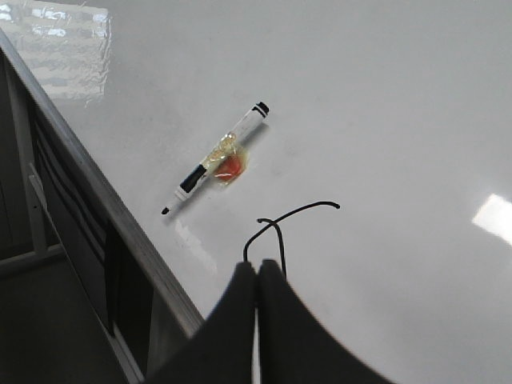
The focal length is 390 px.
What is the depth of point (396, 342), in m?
0.269
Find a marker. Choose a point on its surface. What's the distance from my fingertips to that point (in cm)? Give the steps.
Where the fingertips would meet: at (261, 290), depth ~ 11.7 cm
Marker: at (258, 112), depth ~ 38.2 cm
Forward = object depth - fingertip depth = 38.2 - 11.7 = 26.5 cm
Right of the fingertips ~ -0.1 cm
Down from the fingertips ~ -10.2 cm
Straight-line distance = sqrt(forward**2 + right**2 + down**2) = sqrt(26.5**2 + (-0.1)**2 + (-10.2)**2) = 28.4 cm
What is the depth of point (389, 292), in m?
0.283
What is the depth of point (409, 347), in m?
0.265
